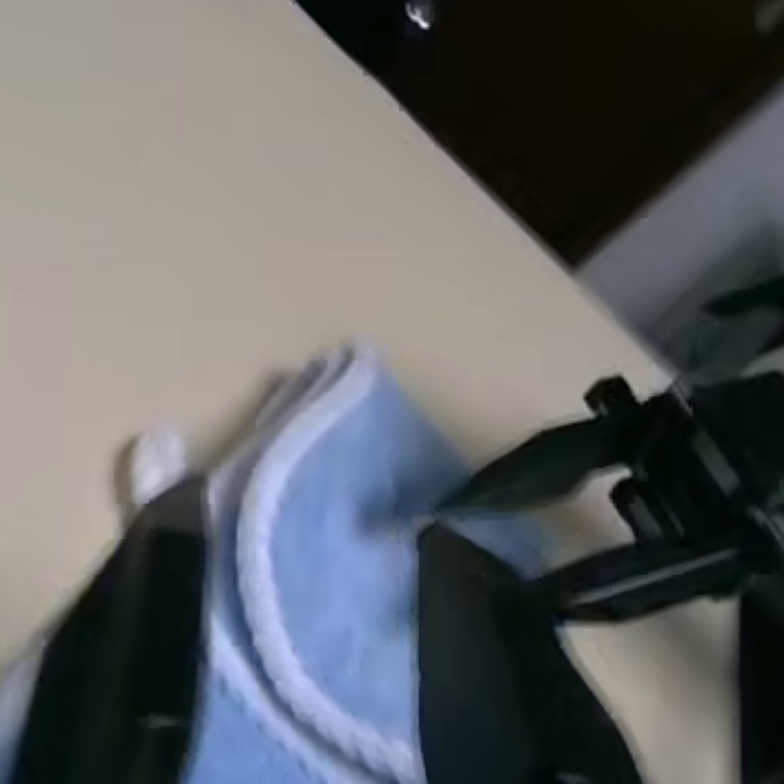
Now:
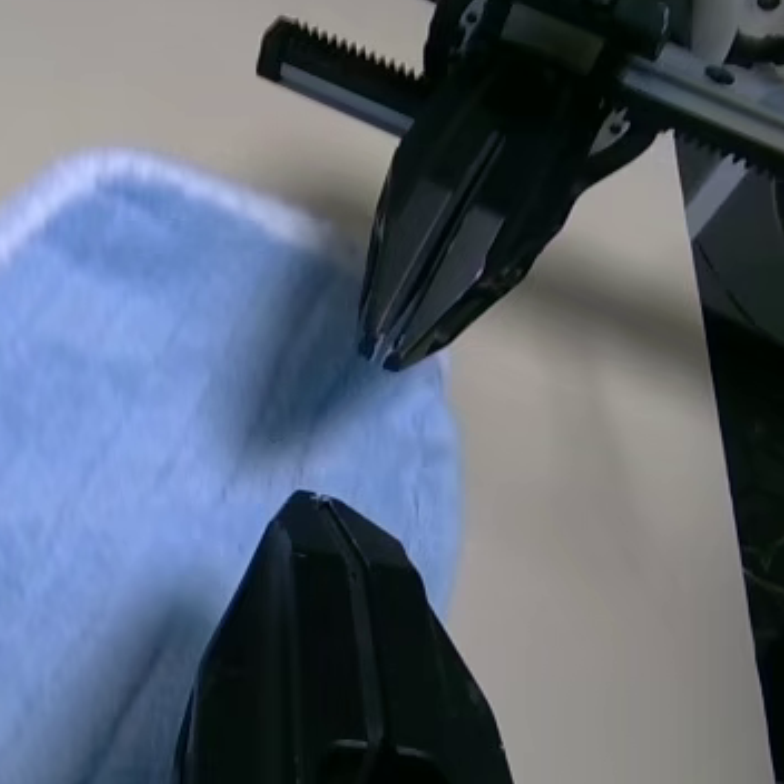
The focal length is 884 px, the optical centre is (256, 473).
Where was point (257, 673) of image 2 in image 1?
on the gripper
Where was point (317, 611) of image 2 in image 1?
on the gripper
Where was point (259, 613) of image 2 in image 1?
on the gripper
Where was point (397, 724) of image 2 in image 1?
on the gripper
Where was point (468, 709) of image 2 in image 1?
on the gripper
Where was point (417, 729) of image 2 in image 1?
on the gripper
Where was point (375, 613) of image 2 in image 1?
on the gripper
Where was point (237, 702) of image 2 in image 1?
on the gripper
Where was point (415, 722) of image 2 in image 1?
on the gripper
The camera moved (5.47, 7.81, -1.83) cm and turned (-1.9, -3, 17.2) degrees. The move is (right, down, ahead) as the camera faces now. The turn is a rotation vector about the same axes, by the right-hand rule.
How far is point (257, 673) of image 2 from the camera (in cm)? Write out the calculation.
Match in image 1: it moves with the camera, so can't triangulate
Estimated depth ≈ 9.1 cm
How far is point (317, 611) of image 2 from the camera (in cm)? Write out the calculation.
Match in image 1: it moves with the camera, so can't triangulate
Estimated depth ≈ 9.7 cm
